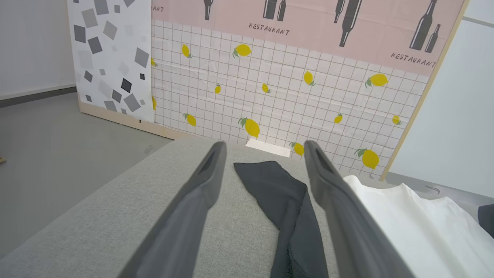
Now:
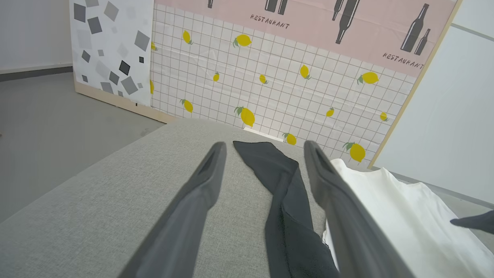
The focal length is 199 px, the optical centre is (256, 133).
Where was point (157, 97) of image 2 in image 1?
[160, 113]
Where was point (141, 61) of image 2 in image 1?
[142, 78]
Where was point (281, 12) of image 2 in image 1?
[280, 18]
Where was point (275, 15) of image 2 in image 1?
[274, 22]
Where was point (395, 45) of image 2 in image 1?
[403, 43]
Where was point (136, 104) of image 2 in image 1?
[140, 121]
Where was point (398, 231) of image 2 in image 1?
[427, 264]
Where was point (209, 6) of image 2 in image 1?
[206, 18]
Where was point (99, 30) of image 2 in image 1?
[99, 49]
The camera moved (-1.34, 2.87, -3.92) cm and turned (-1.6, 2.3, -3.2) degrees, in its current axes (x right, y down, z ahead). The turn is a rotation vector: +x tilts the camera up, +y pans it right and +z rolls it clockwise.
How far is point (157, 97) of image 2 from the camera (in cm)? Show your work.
Match in image 1: (160, 113)
Lens distortion: small
With the camera's turn undone = (160, 113) rotated by (1.6, -2.3, 3.2) degrees = (151, 101)
Disparity in x = 151 - 157 = -6 px, too small to triangulate
Depth by eye ≈ 114.4 cm
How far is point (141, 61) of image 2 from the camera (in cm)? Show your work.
Match in image 1: (142, 78)
Lens distortion: small
With the camera's turn undone = (142, 78) rotated by (1.6, -2.3, 3.2) degrees = (134, 64)
Disparity in x = 134 - 141 = -7 px, too small to triangulate
Depth by eye ≈ 107.4 cm
